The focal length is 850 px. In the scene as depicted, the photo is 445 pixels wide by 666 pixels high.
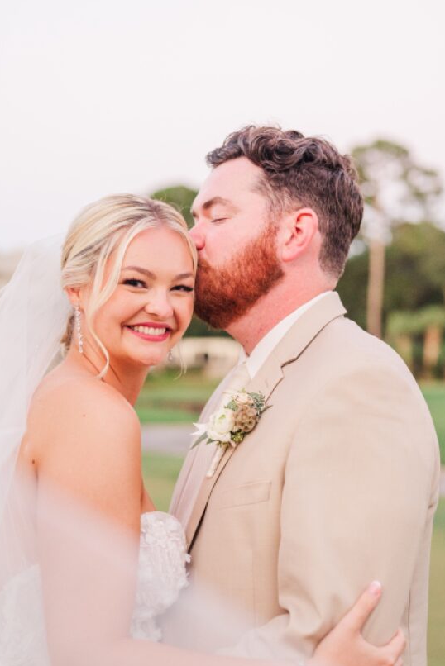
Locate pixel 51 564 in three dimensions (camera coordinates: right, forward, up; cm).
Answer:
(-47, 232, -64)

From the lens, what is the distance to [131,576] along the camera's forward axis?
91.0 inches

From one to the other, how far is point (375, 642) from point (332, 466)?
0.50m

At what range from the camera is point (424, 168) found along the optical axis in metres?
44.8

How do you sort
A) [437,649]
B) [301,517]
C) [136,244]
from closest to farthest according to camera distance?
[301,517], [136,244], [437,649]

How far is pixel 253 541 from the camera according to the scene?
2356mm

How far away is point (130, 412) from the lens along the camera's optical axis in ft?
7.92

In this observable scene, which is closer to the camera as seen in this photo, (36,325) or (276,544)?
(276,544)

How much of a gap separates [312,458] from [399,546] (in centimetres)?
33

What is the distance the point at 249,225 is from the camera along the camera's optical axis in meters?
2.91

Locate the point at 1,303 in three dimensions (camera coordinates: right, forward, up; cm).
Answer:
(-77, 296, 10)

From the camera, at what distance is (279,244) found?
9.52 ft

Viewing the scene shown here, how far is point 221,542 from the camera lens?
8.02 ft

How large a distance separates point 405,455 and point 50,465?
0.98 m

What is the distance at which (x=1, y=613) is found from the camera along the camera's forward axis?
2574mm

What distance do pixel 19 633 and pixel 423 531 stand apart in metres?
1.24

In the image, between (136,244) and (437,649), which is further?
(437,649)

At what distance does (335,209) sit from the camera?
119 inches

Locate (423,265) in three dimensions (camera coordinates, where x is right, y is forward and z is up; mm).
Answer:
(10558, 44633, 3547)

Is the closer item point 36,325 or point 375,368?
point 375,368

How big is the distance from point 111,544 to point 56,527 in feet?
0.54

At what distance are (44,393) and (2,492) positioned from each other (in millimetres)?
341

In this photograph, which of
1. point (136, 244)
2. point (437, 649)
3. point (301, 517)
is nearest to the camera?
point (301, 517)
